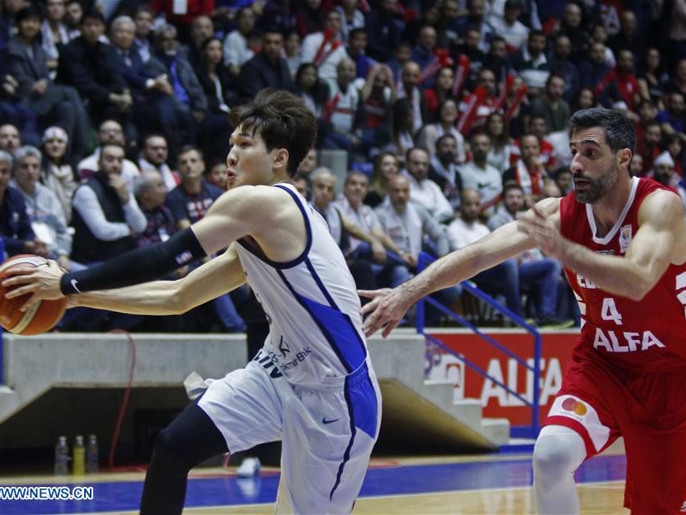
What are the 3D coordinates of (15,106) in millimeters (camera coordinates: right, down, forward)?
(-3110, -1436, 9954)

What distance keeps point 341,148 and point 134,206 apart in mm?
4069

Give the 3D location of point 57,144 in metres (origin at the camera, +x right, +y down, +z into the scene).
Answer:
(-2.57, -1.02, 9.44)

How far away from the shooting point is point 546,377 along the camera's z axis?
11110mm

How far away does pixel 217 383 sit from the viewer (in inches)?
162

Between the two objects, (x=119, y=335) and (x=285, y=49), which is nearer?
(x=119, y=335)

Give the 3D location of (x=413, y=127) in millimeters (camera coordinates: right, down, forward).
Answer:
(874, -1610, 13038)

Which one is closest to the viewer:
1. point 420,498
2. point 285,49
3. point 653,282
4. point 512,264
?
point 653,282

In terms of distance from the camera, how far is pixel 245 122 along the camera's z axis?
164 inches

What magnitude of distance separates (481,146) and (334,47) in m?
2.19

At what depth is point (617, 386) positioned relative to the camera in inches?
176

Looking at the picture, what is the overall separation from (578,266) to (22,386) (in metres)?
5.35

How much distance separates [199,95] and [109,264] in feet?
26.5

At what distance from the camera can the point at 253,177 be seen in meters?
4.14

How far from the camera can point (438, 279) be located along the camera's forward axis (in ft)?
14.6

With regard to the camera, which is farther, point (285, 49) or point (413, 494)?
point (285, 49)

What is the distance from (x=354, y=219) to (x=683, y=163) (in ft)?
26.4

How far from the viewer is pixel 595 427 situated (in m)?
4.33

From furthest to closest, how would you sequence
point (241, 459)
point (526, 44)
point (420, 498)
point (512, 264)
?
point (526, 44)
point (512, 264)
point (241, 459)
point (420, 498)

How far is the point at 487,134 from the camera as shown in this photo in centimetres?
1337

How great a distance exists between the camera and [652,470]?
4404 mm

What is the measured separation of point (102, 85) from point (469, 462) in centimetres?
524

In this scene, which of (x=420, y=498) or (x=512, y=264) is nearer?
(x=420, y=498)
